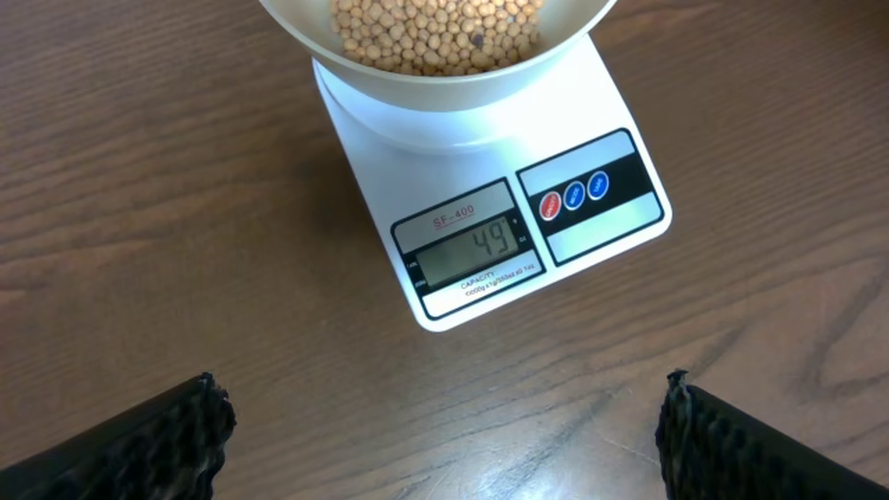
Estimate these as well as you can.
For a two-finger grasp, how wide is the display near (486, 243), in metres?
0.019 metres

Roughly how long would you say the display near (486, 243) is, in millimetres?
51 millimetres

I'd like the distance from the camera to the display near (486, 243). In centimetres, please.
24.1 centimetres

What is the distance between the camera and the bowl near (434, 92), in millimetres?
173 millimetres

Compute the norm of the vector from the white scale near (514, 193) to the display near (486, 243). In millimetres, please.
31 millimetres

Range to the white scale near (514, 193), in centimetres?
24.3 centimetres

